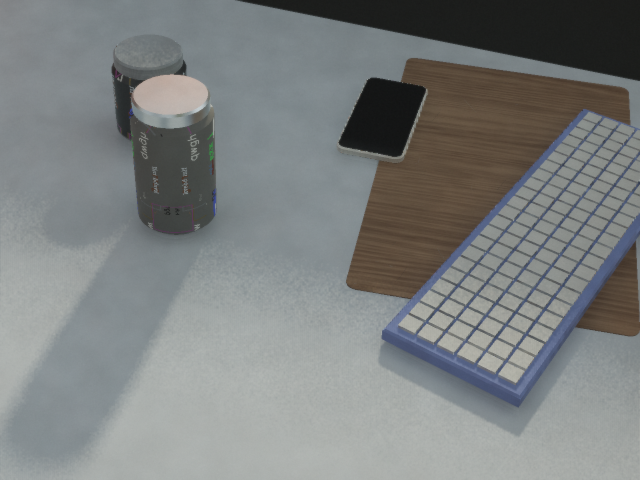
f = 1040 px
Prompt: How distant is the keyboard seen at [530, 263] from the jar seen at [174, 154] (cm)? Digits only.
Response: 33.8

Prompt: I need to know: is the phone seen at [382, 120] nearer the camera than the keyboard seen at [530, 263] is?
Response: No.

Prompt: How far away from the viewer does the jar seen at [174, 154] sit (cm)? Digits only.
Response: 92.3

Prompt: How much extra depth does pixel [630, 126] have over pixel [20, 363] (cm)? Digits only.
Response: 28.4

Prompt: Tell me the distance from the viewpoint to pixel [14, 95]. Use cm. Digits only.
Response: 116.2

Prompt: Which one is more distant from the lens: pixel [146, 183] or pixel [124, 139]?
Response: pixel [124, 139]

